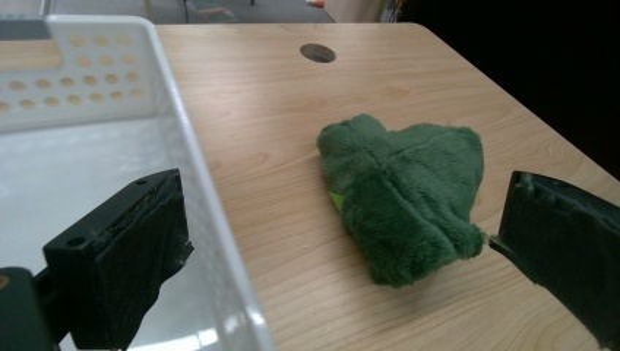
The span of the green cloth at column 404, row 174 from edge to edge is 11.0 centimetres.
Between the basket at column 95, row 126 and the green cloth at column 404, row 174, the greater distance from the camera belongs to the basket.
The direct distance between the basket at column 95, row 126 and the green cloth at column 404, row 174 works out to 25.2 centimetres.
